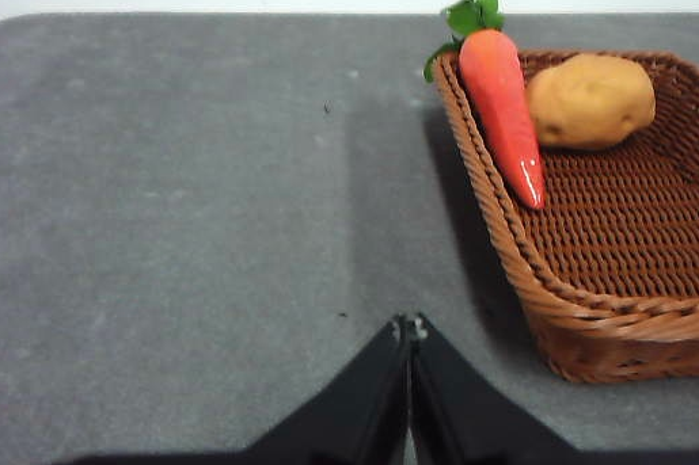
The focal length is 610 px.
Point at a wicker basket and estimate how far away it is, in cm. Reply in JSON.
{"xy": [675, 256], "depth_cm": 33.9}
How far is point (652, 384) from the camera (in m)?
0.275
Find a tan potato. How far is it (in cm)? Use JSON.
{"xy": [587, 100], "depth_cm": 40.0}
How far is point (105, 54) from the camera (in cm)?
57.7
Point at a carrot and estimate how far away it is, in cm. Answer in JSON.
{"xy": [490, 72], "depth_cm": 40.6}
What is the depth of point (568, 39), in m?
0.687
